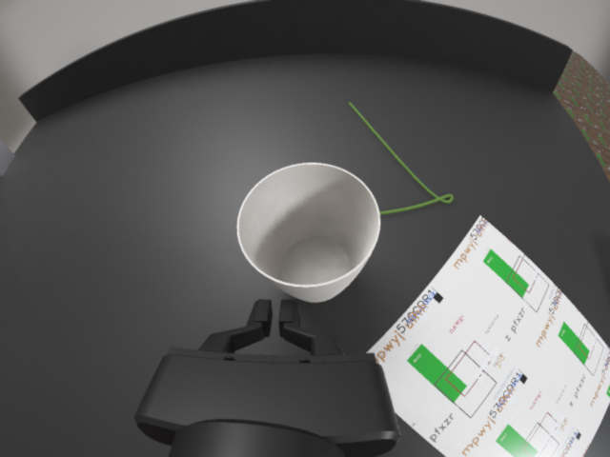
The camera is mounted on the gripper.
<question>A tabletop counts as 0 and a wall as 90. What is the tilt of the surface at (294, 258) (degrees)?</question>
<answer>0°</answer>
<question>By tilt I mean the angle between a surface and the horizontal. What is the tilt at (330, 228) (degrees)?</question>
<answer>79°</answer>
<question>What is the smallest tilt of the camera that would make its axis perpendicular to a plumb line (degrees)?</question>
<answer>60°</answer>
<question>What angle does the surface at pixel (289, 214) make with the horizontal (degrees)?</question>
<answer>81°</answer>
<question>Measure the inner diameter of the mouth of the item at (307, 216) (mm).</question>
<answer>87 mm</answer>
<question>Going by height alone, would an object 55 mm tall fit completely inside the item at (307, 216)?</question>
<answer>yes</answer>
